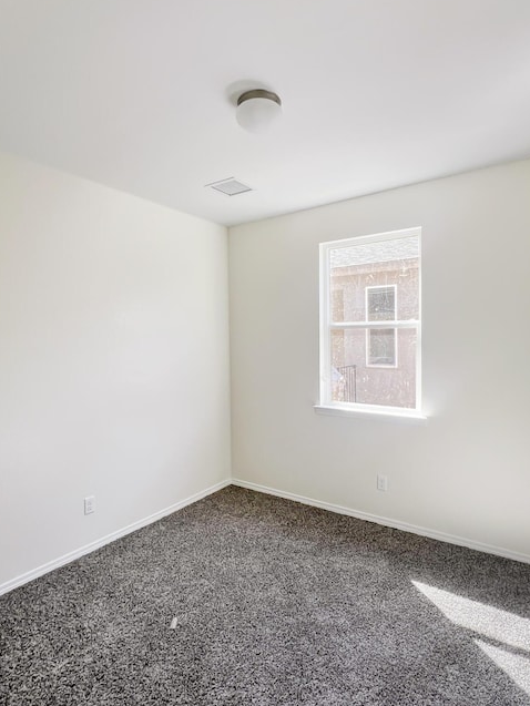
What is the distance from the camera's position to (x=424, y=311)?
3088 millimetres

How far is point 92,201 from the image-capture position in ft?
10.0

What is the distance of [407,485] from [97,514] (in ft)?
7.62

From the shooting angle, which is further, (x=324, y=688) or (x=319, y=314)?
(x=319, y=314)

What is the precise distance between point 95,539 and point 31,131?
8.77ft

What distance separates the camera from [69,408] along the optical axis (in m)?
2.95

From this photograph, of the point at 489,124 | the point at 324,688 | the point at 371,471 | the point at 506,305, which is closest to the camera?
the point at 324,688

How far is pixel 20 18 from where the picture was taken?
152 centimetres

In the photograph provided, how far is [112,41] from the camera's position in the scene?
5.37ft

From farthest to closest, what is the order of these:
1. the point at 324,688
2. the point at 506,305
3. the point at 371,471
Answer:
the point at 371,471 > the point at 506,305 > the point at 324,688

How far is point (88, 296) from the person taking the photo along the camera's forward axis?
120 inches

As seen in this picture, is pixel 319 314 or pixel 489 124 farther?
pixel 319 314

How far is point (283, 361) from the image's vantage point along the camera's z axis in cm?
388

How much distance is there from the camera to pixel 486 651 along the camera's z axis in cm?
200

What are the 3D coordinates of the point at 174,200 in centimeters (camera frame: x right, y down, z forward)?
(-73, -124, 343)

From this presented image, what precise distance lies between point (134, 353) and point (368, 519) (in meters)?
2.32

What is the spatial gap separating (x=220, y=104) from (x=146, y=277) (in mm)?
1699

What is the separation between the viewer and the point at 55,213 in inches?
112

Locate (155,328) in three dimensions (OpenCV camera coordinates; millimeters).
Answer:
(-905, -205, 3552)

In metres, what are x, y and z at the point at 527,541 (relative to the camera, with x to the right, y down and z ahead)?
(1.72, 1.23, 2.74)

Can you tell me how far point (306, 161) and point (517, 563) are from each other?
9.68 feet

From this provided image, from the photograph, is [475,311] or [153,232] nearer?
[475,311]

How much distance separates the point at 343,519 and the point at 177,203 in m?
2.94
